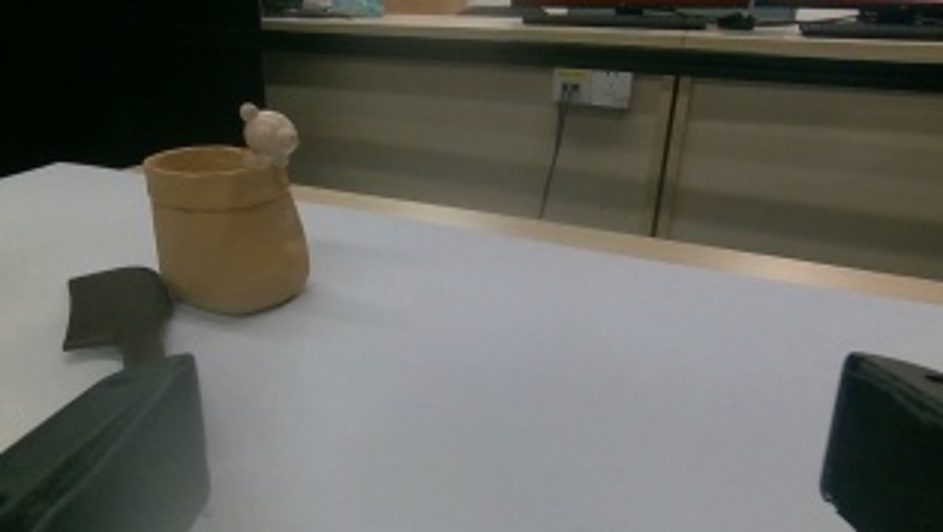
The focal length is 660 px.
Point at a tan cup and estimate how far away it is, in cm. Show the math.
Position in the image: (232, 253)
Opposite edges: (158, 239), (298, 217)
Apparent size = √((298 − 158)² + (239 − 217)²) = 142 px
Physical size ≈ 7.5 cm
Distance = focal length × physical size / apparent size = 660 × 7.5 / 142 = 34.9 cm
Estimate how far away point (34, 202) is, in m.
0.537
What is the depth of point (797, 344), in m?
0.326
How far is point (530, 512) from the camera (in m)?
0.227
